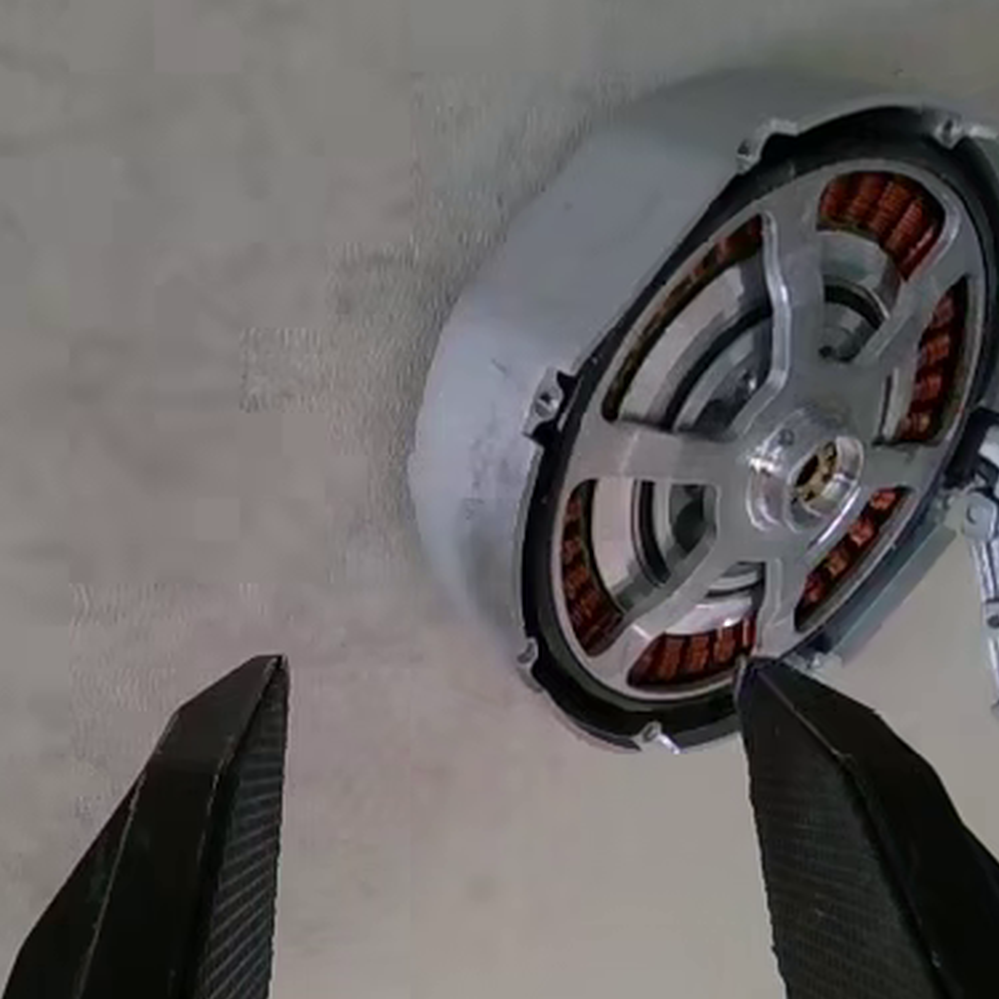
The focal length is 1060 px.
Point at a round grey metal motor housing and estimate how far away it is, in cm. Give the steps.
Location: (685, 459)
Edge pixels: (501, 651), (962, 113)
Size in pixels = √((962 − 501)² + (651 − 113)²) = 708 px
Actual size ≈ 10.0 cm
Distance from the camera = focal length × actual size / size in pixels = 1060 × 10.0 / 708 = 15.0 cm
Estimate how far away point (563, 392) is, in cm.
13.2
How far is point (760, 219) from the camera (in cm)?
13.9
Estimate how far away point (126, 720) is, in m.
0.151
